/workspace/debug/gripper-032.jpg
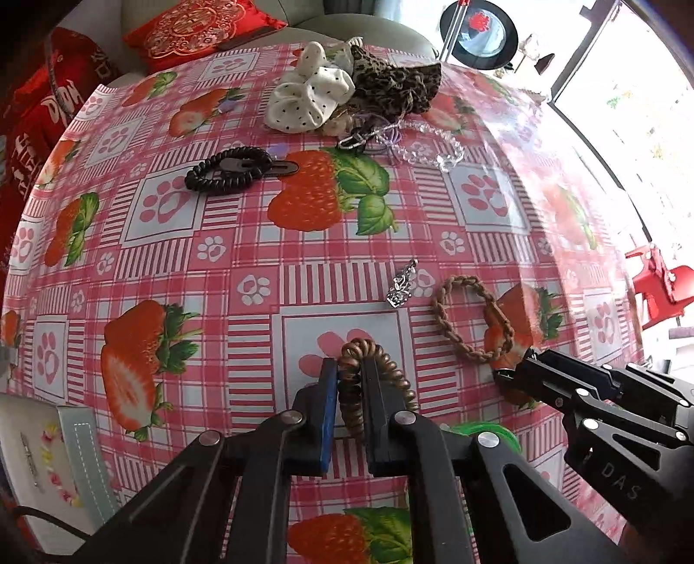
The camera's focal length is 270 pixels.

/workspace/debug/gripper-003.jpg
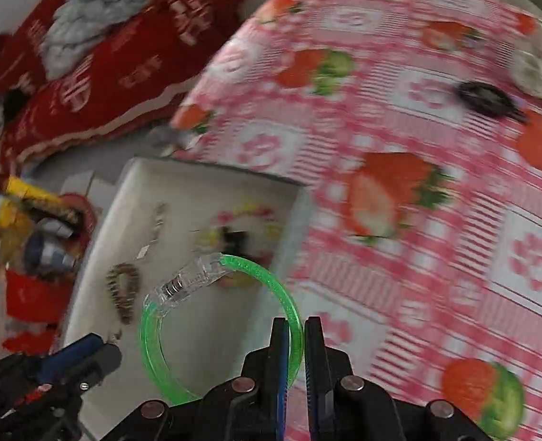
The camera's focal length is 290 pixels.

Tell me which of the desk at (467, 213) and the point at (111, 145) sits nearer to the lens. desk at (467, 213)
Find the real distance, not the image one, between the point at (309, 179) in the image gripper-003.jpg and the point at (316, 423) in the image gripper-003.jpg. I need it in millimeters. 204
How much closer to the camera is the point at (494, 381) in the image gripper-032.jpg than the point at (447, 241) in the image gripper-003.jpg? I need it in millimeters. 39
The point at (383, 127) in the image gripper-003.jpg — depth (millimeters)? 237
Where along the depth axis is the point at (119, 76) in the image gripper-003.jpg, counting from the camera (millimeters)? 957
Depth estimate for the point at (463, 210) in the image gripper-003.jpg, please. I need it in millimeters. 186
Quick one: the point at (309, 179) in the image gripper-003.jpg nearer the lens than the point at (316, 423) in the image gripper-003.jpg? no
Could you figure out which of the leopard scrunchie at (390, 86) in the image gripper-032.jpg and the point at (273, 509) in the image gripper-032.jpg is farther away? leopard scrunchie at (390, 86) in the image gripper-032.jpg
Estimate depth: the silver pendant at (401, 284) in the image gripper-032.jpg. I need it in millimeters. 157
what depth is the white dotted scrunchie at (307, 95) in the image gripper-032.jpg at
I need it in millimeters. 160
